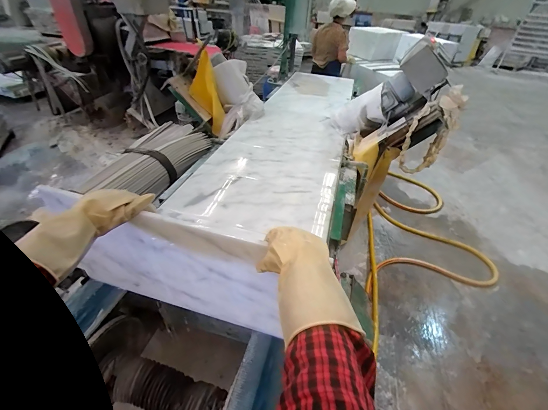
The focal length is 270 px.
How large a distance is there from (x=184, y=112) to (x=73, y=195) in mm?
2034

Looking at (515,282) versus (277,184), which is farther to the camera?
(515,282)

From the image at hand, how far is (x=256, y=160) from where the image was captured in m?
1.272

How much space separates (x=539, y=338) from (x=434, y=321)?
1.864ft

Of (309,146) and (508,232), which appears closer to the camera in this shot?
(309,146)

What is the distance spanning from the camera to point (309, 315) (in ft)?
1.021

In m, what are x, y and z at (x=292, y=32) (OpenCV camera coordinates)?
(0.158, -1.481, 2.291)

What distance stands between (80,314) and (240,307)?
1.290 ft

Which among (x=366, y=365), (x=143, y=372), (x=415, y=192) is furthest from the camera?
(x=415, y=192)

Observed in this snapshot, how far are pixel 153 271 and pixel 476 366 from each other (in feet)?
5.258

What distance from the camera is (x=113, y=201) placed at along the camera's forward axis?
1.550 ft

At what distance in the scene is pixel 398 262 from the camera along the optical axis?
1757 mm

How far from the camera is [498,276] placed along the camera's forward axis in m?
1.720

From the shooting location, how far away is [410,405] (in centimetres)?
118.4

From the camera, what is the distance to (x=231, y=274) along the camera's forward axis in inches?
21.44

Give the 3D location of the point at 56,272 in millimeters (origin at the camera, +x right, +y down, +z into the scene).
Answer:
(-300, 93, 371)

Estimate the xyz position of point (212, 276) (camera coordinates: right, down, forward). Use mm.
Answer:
(-129, 150, 565)

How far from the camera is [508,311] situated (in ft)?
5.200

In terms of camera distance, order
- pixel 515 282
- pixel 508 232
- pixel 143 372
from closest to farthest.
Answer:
pixel 143 372 < pixel 515 282 < pixel 508 232

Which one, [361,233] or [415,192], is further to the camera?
[415,192]

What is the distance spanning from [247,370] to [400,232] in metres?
1.765

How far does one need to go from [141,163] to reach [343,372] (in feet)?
4.112

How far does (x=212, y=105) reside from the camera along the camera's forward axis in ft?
5.311
